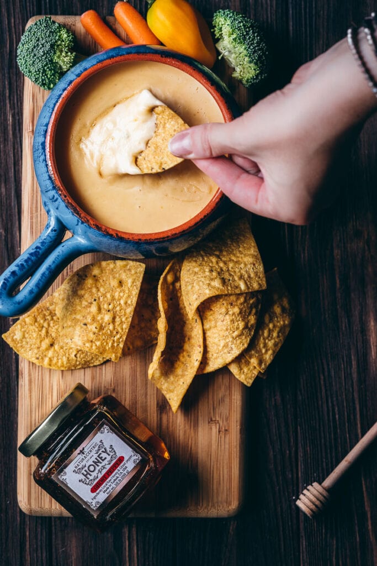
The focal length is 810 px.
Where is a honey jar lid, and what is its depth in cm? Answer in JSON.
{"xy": [53, 420], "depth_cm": 54.3}
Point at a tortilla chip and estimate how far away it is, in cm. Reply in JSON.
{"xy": [175, 340], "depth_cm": 57.2}
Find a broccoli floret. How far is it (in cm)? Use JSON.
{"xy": [241, 46], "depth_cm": 55.8}
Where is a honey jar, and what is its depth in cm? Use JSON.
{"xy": [95, 456], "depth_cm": 54.6}
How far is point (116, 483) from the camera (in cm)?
54.8
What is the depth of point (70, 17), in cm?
57.3
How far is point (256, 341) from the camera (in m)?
0.571
